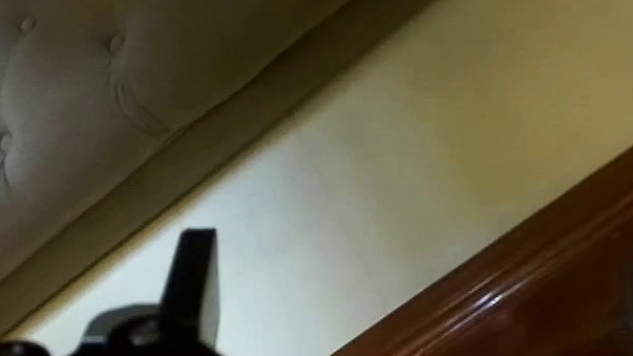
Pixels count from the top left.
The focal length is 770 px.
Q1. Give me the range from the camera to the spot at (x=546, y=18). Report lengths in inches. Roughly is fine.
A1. 27 in

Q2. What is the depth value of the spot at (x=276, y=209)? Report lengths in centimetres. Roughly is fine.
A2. 74 cm

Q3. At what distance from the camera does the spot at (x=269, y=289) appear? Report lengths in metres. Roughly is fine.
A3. 0.70 m

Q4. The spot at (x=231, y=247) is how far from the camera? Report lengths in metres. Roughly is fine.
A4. 0.74 m

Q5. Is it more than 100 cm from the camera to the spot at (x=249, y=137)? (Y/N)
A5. N

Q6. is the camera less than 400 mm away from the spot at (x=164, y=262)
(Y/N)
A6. N

